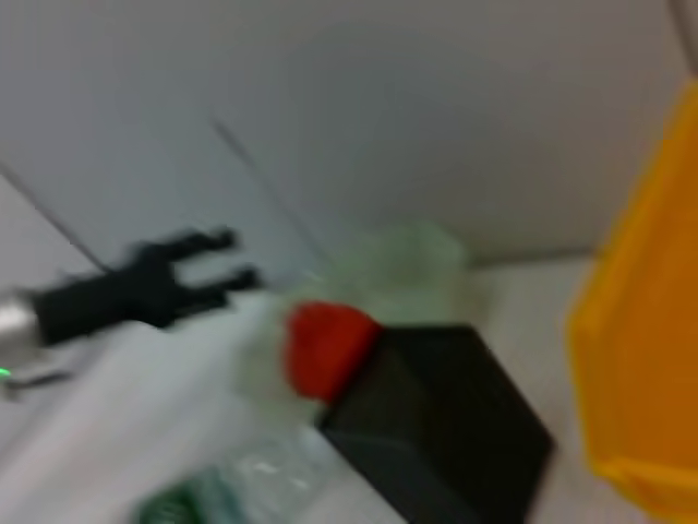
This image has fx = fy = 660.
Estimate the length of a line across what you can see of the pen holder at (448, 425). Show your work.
Actual size ~ 10.1 cm
Opposite edges: (383, 496), (506, 374)
Size in pixels = sqrt((506 - 383)**2 + (496 - 374)**2) = 173 px
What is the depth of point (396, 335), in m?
0.381
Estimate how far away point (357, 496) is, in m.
0.462
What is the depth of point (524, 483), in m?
0.362
